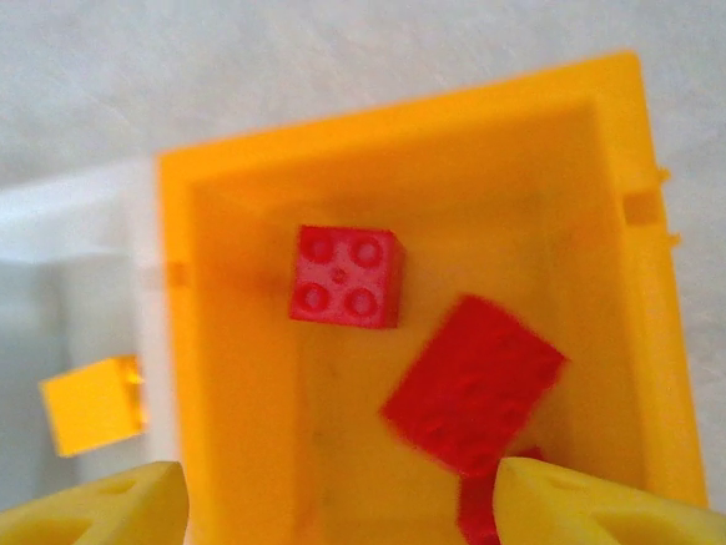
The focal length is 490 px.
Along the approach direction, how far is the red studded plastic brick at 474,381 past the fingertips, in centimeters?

5.2cm.

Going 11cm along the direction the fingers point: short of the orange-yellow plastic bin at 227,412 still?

No.

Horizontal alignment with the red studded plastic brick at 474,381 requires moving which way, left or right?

Right.

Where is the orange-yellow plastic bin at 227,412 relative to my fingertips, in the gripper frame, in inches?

Left 1.3in / down 0.8in / forward 1.8in.

